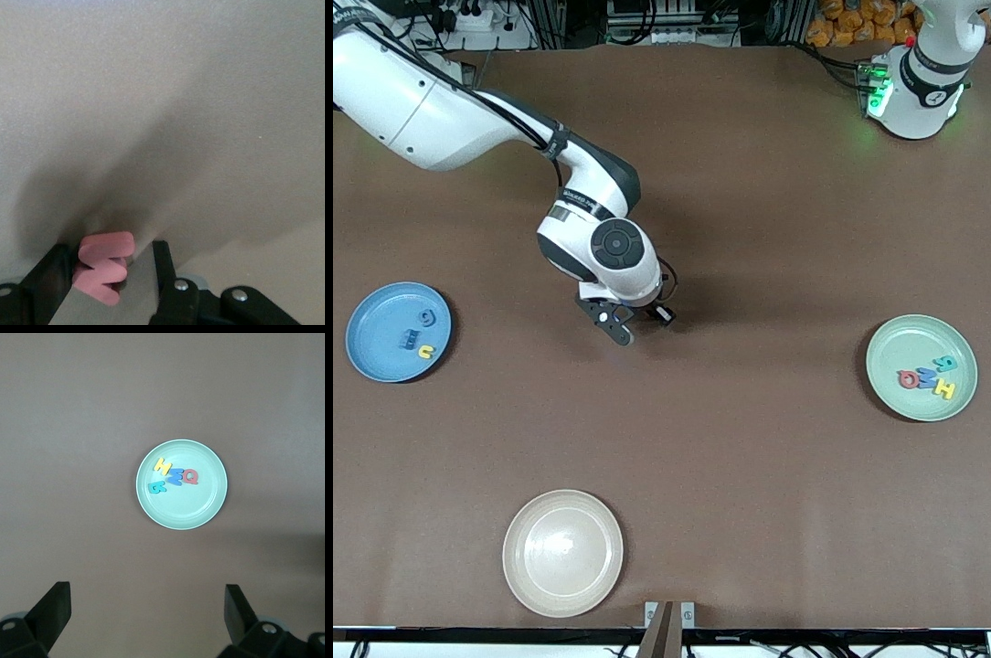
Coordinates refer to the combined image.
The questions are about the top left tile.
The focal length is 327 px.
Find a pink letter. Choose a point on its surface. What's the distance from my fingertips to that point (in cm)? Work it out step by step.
Where the fingertips would meet: at (109, 255), depth: about 16.4 cm
Pink letter: at (103, 268), depth: about 14.5 cm
Ahead = object depth - fingertip depth = 14.5 - 16.4 = -1.9 cm
Right of the fingertips: about -0.2 cm
Down from the fingertips: about -0.1 cm
Total distance = sqrt(ahead^2 + right^2 + down^2) = sqrt((-1.9)^2 + (-0.2)^2 + (-0.1)^2) = 1.9 cm
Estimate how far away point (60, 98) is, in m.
0.134
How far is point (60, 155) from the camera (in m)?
0.141
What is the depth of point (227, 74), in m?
0.135
